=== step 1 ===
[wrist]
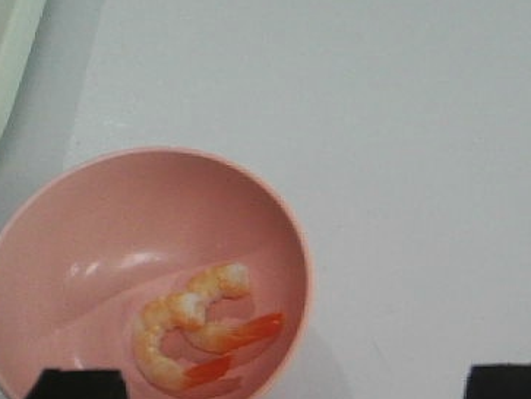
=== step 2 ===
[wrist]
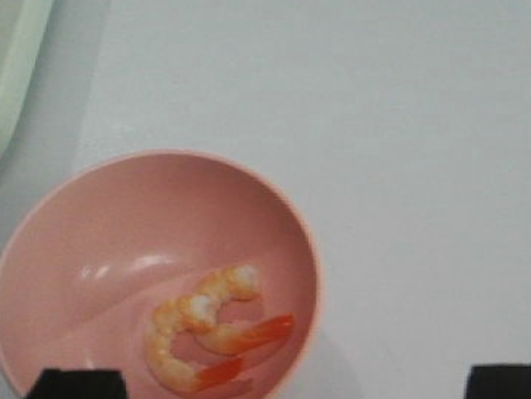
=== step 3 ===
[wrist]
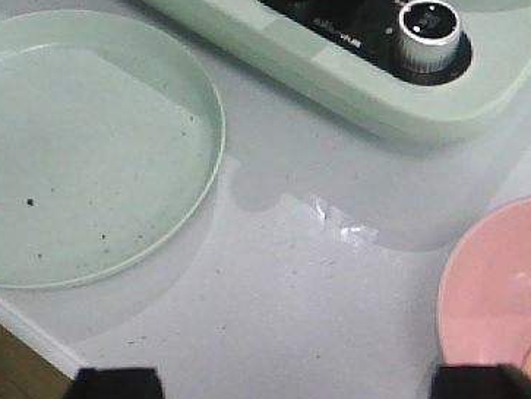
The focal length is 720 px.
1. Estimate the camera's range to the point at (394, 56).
369 mm
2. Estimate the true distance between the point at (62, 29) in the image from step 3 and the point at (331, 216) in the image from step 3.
202 mm
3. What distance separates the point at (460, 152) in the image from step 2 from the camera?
398 mm
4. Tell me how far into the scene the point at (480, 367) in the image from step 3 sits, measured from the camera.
105 mm
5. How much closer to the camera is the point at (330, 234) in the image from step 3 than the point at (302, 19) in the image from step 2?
72 mm
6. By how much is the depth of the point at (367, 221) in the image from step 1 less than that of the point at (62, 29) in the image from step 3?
70 mm
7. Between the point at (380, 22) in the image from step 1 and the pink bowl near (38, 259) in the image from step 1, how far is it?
258 mm
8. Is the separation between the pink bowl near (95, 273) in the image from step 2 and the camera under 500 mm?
yep
